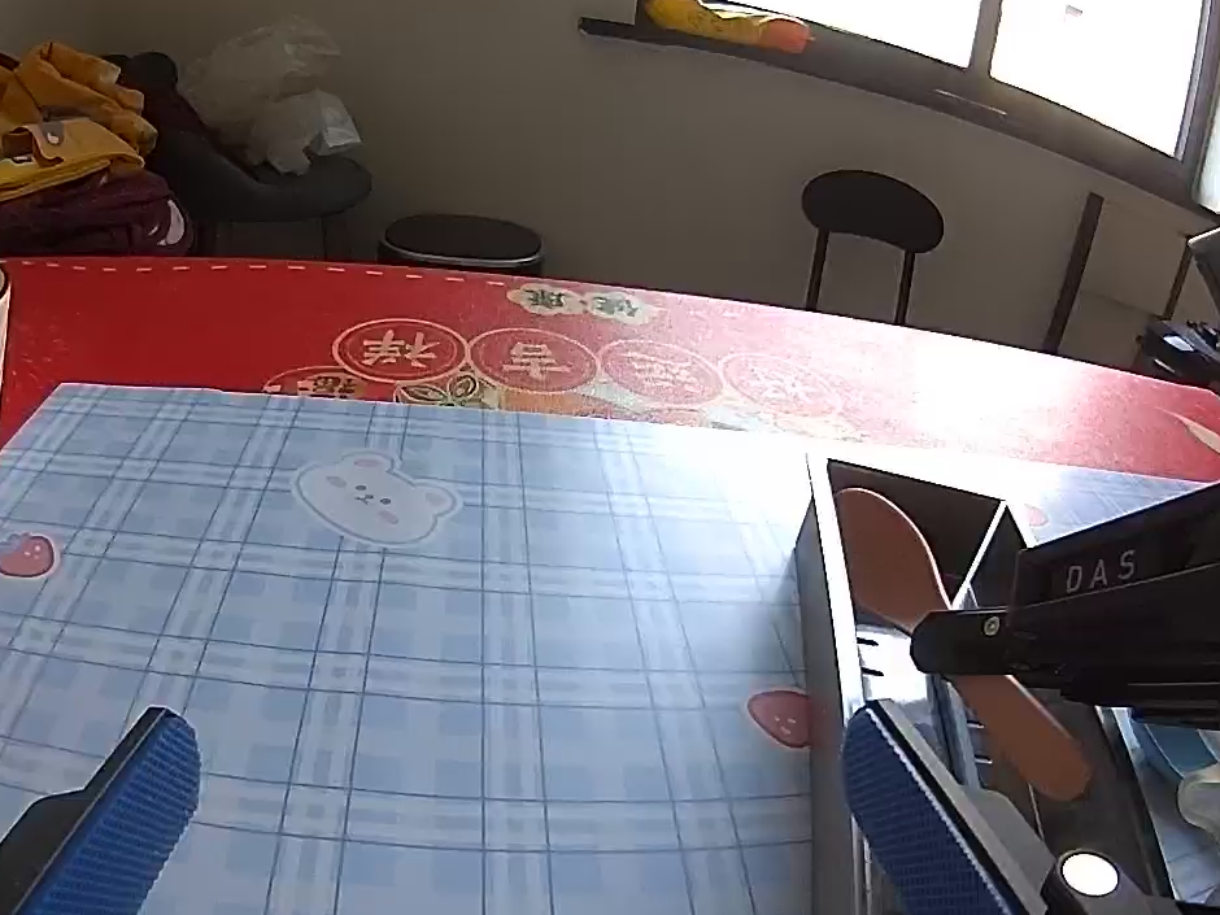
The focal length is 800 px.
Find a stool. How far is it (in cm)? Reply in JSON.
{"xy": [423, 240], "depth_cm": 107.8}
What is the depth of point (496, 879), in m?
0.178
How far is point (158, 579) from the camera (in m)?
0.254
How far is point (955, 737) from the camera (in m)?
0.222
